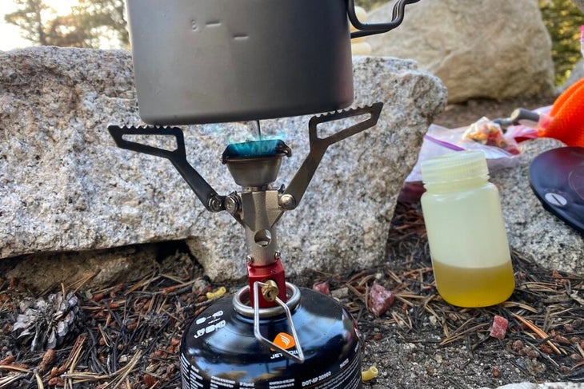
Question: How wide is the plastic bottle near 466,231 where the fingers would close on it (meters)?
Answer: 0.056 m

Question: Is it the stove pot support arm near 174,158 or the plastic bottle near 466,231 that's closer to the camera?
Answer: the stove pot support arm

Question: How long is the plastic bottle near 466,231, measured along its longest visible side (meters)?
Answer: 0.114 m

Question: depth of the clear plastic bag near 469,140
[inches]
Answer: 27.6 in

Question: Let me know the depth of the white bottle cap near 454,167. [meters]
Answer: 0.490 m

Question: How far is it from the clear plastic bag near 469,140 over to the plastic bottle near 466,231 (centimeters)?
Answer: 23.4 cm

